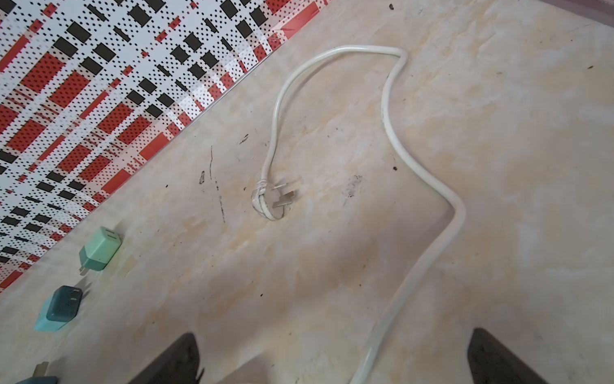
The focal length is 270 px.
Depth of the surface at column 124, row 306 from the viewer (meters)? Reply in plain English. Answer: 0.341 metres or so.
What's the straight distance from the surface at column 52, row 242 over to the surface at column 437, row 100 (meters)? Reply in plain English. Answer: Somewhere around 0.819 metres.
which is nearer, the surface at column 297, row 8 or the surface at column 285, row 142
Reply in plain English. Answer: The surface at column 285, row 142, by the look of it.
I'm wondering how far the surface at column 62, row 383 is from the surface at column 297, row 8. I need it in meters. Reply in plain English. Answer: About 0.570 metres, straight-line.
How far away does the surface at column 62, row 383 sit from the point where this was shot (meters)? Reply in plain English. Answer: That's 0.341 metres.
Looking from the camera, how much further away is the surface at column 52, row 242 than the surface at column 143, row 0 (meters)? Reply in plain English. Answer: Roughly 0.240 metres farther from the camera.
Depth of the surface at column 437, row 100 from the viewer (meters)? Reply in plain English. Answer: Close to 0.217 metres.
